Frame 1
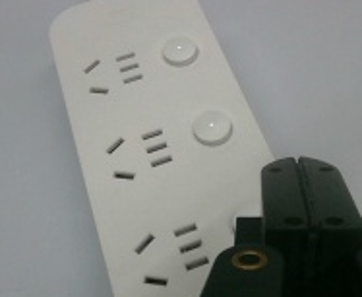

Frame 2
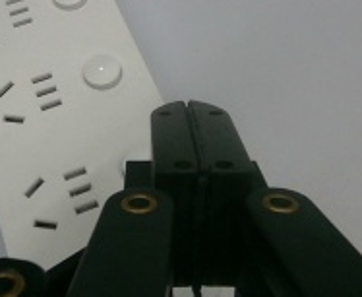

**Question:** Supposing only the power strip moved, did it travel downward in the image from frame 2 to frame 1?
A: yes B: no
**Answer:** A

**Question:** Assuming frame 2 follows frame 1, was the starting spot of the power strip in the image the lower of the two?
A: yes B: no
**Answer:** A

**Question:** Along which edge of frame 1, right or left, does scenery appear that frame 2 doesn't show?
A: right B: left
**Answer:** B

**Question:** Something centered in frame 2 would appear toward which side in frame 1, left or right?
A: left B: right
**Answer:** B

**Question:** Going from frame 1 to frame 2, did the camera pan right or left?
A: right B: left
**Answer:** A

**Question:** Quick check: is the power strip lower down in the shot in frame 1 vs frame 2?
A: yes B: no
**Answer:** A

